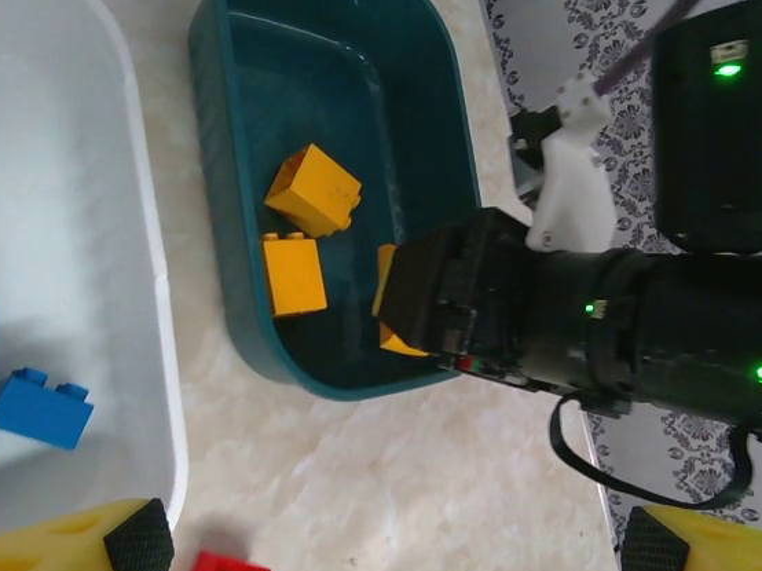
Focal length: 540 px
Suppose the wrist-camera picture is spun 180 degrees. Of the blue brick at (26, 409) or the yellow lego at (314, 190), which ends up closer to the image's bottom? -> The yellow lego
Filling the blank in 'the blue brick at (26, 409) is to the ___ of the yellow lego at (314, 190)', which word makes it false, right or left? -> Right
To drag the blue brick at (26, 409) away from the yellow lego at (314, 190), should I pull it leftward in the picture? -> Yes
